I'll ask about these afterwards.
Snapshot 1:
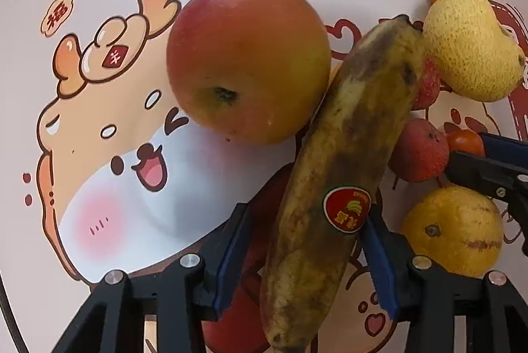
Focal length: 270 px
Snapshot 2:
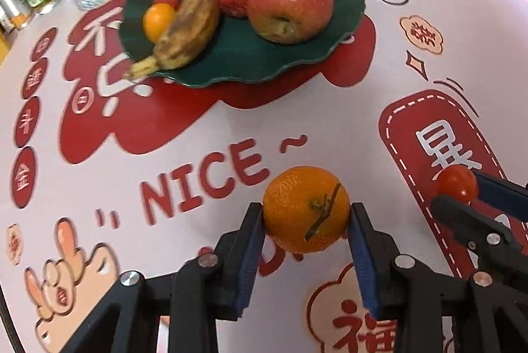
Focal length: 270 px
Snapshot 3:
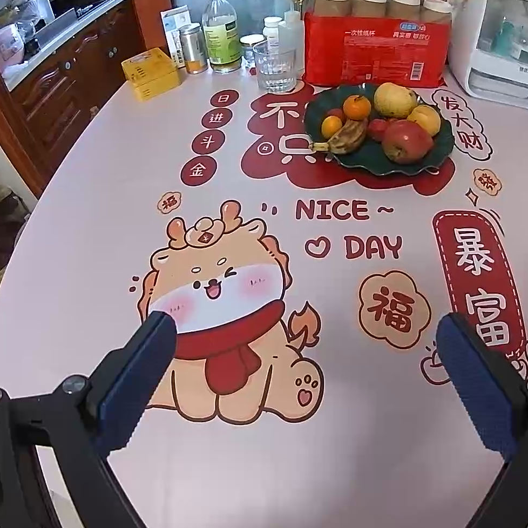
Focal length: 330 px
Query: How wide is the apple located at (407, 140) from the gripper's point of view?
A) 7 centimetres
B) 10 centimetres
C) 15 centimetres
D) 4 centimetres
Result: A
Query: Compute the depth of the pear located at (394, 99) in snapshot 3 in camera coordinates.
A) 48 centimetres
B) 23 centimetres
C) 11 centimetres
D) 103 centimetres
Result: A
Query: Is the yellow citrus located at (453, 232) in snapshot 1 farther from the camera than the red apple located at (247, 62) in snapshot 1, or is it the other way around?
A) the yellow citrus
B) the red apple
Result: A
